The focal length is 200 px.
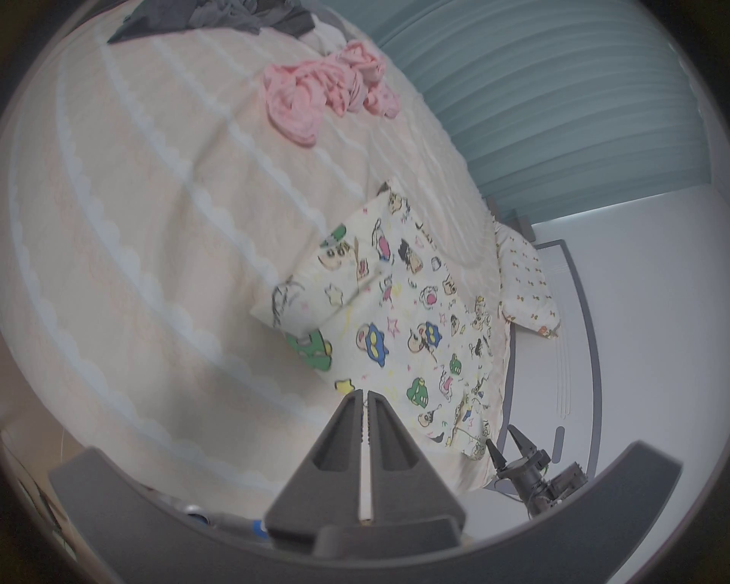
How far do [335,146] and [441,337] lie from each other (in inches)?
13.40

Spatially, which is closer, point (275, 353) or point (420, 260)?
point (275, 353)

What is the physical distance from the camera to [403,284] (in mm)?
277

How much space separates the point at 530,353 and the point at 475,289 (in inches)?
26.61

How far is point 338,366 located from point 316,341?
34 mm

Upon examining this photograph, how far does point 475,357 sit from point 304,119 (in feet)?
1.844

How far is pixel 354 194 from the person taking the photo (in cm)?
23.4

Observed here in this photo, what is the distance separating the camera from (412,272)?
11.60 inches

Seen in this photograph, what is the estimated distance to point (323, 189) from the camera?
8.21 inches

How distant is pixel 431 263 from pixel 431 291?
0.048 metres

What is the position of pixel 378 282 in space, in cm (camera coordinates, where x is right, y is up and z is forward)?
(1.4, 0.9, 19.3)

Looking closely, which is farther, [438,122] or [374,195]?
[438,122]

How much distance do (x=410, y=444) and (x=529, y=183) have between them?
5.942 ft

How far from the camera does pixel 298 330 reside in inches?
5.45

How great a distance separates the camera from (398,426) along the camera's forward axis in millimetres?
65

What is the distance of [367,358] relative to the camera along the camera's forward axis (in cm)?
18.6

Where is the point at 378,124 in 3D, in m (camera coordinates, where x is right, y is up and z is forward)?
(0.030, 0.352, 0.335)

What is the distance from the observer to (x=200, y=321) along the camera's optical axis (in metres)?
0.114

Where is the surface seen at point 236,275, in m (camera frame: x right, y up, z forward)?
(-0.100, 0.013, 0.138)

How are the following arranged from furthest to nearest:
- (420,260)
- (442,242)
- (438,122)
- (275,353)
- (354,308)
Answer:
(438,122)
(442,242)
(420,260)
(354,308)
(275,353)

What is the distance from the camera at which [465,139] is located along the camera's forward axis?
1.013 metres

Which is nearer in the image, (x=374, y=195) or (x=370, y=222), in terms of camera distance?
(x=370, y=222)

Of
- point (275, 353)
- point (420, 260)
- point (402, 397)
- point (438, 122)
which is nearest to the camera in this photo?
point (275, 353)
